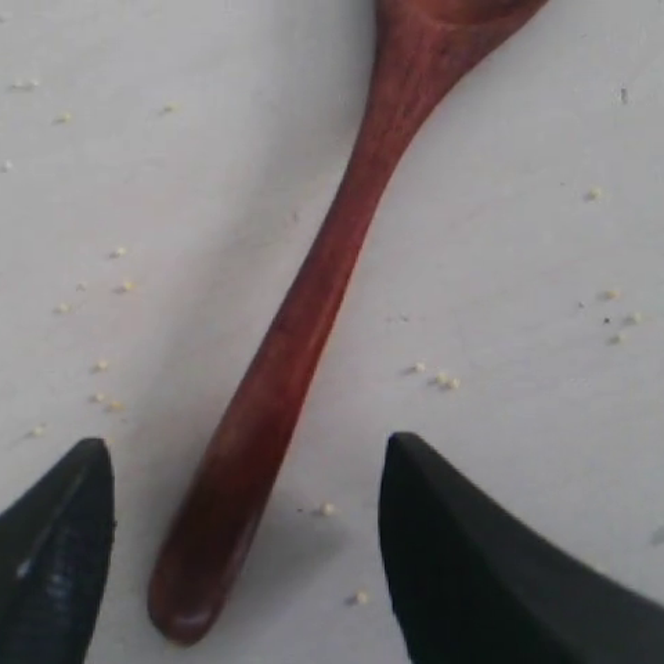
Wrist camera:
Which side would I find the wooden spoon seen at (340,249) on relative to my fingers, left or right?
right
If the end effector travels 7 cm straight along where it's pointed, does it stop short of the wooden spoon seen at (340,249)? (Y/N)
N
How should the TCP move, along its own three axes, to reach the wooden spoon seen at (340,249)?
right 1.9 cm, up 3.5 cm, forward 2.9 cm
